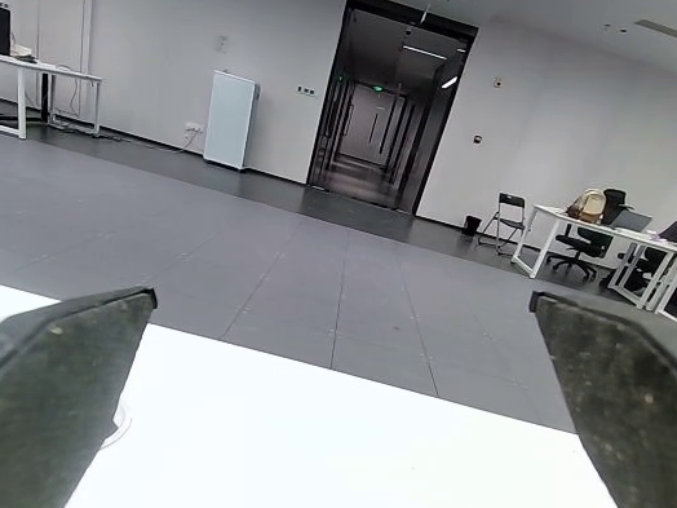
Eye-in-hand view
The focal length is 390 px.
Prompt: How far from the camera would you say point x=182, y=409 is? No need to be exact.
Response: About 0.33 m.

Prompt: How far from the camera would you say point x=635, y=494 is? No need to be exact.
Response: About 0.07 m.

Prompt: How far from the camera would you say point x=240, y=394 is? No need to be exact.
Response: About 0.36 m.

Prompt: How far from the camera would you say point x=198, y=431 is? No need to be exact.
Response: About 0.32 m.

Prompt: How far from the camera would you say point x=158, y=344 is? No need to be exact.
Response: About 0.39 m.

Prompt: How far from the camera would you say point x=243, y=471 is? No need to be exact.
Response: About 0.30 m.

